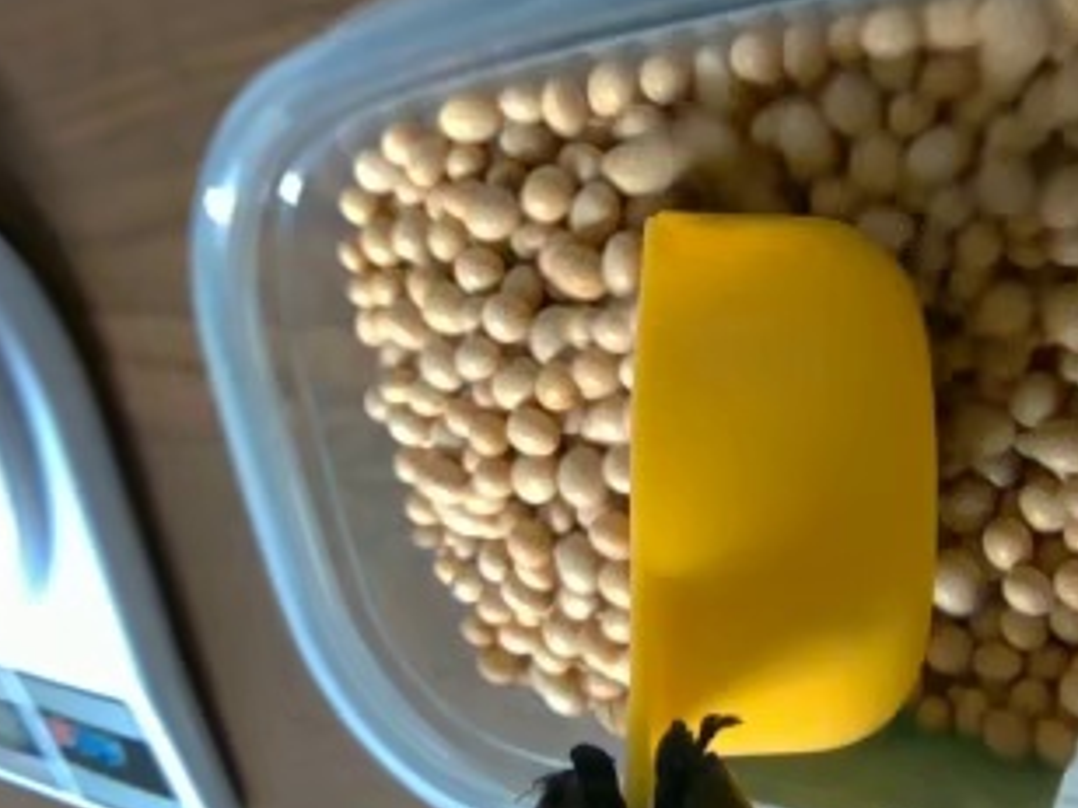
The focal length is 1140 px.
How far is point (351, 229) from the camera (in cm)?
16.6
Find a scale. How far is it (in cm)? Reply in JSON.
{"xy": [29, 631], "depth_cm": 34.6}
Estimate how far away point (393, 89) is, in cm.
14.6
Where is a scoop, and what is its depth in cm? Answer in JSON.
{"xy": [782, 386], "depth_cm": 11.6}
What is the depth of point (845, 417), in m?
0.117
